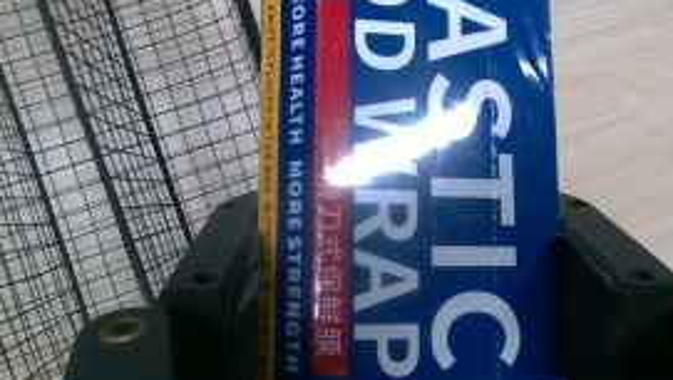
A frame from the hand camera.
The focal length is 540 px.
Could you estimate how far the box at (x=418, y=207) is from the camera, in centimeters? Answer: 7.7 centimeters
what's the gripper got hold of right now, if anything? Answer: It's holding a blue box of plastic food wrap between its black jaws.
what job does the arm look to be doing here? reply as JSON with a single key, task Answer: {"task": "moving a box of plastic food wrap, with a wire mesh basket nearby"}
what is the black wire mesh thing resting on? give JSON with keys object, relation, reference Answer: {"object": "black wire mesh basket", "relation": "on", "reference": "light wood-look surface"}
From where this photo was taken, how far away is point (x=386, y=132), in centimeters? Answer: 7.8 centimeters
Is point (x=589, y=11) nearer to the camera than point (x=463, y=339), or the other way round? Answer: Point (x=463, y=339)
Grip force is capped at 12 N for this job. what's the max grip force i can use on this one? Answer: The grip force is capped at 12 N.
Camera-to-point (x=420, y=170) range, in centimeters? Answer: 7.8 centimeters
